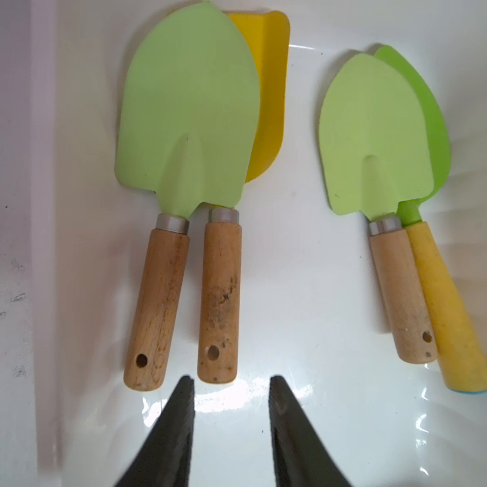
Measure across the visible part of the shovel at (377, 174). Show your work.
Real size ~ 18.8 cm
Edge pixels: (360, 53), (405, 361)
Apparent size = sqrt((405 - 360)**2 + (361 - 53)**2) = 311 px
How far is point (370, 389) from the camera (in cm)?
19.3
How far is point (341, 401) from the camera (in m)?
0.188
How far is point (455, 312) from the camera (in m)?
0.168
